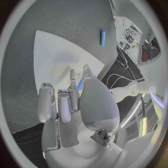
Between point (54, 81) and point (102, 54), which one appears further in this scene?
point (102, 54)

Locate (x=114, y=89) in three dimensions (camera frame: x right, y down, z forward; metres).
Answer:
(0.294, 0.044, 0.366)

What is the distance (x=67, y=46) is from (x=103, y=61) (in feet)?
0.860

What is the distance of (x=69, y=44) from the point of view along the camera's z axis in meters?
0.089

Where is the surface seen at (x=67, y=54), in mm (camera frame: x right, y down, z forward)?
(-36, -56, 100)

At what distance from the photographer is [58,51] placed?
0.273 ft

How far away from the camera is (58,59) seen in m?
0.095

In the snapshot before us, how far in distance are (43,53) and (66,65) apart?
0.216 feet

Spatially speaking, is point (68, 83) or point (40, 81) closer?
point (40, 81)

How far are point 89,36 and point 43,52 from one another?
0.379 feet

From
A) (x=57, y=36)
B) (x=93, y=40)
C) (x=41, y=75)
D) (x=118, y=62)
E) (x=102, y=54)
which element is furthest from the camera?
(x=118, y=62)

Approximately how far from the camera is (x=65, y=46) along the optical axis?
8.5 cm

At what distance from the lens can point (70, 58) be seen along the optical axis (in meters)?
0.114

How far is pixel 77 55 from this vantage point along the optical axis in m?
0.123

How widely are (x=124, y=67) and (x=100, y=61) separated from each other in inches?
23.35

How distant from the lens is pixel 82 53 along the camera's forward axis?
0.430ft

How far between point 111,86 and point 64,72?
722mm

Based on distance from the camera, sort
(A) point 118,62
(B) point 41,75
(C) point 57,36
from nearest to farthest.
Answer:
(C) point 57,36 < (B) point 41,75 < (A) point 118,62

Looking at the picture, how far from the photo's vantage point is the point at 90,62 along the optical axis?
18.8 cm

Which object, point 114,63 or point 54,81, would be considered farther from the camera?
point 114,63

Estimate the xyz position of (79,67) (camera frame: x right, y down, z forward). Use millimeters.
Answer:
(-10, -46, 163)

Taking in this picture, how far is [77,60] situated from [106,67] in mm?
392

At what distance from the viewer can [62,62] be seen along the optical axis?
0.107 metres
